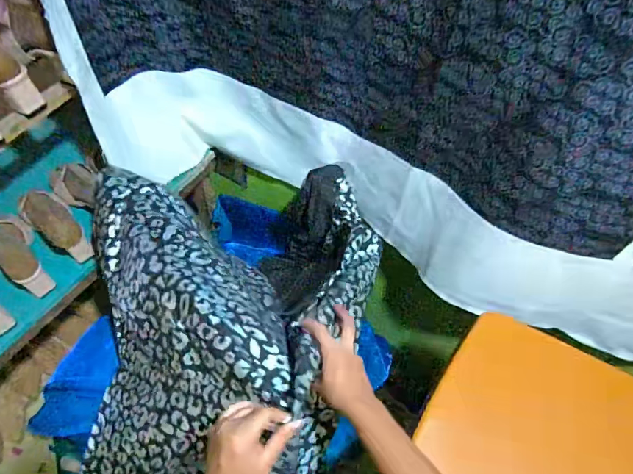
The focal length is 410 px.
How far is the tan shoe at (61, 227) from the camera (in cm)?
86.9
